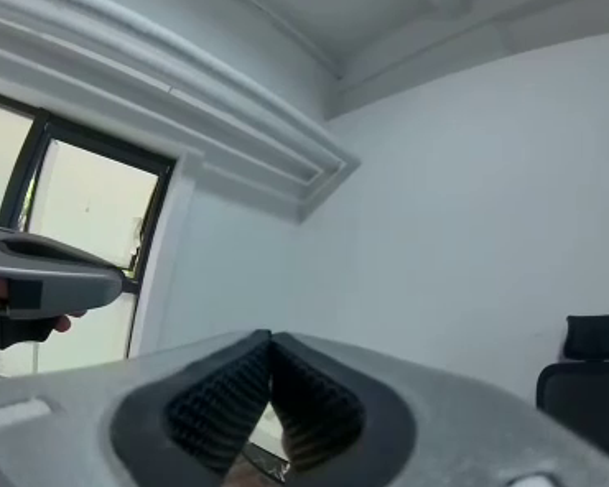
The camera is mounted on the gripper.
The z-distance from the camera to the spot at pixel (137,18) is 65.0 centimetres.
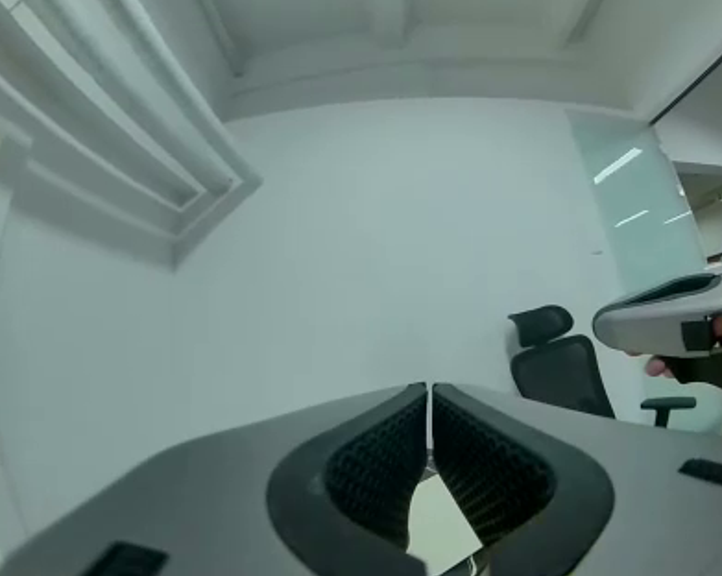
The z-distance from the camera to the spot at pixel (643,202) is 122.4 centimetres.
